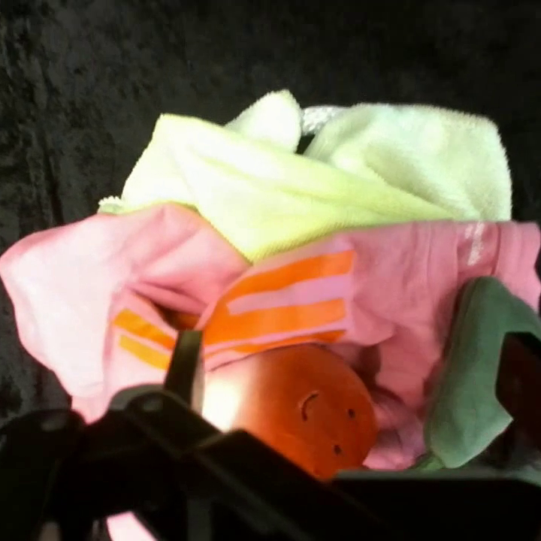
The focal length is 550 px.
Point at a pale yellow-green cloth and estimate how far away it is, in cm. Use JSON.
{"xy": [420, 153], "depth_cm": 26.1}
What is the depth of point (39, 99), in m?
0.308
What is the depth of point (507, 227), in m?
0.238
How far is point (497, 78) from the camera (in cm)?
28.0
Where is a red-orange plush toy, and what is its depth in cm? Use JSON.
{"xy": [293, 406], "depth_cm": 20.3}
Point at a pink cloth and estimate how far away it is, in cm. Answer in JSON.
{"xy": [420, 264], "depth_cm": 22.8}
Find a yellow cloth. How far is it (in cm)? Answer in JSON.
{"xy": [285, 188], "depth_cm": 23.4}
